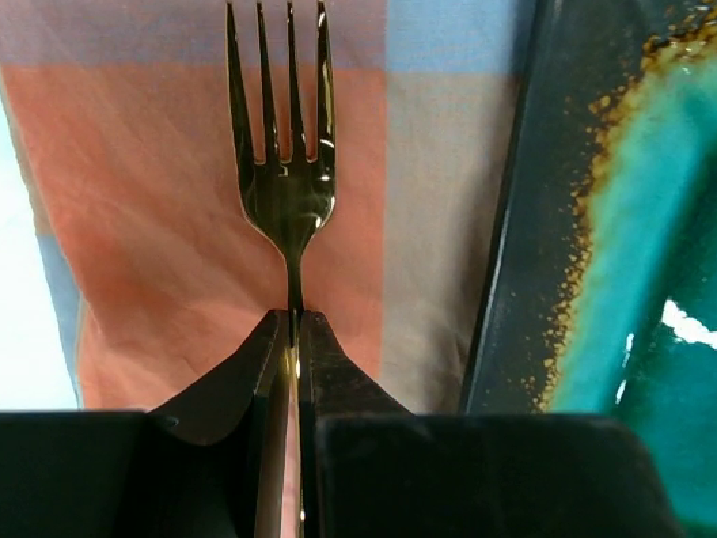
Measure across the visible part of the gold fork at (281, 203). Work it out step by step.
Actual span ≈ 2.1 cm
Endpoints: (243, 206), (334, 200)
Span in pixels = sqrt((334 - 243)^2 + (206 - 200)^2) = 91 px
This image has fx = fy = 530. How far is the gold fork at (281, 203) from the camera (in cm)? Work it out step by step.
Distance = focal length * actual span / span in pixels = 530 * 2.1 / 91 = 12.2 cm
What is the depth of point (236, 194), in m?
0.134
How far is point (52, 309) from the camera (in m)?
0.179
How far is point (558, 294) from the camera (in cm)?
12.5
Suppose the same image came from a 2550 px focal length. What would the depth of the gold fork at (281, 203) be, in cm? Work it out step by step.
Distance = focal length * actual span / span in pixels = 2550 * 2.1 / 91 = 58.8 cm
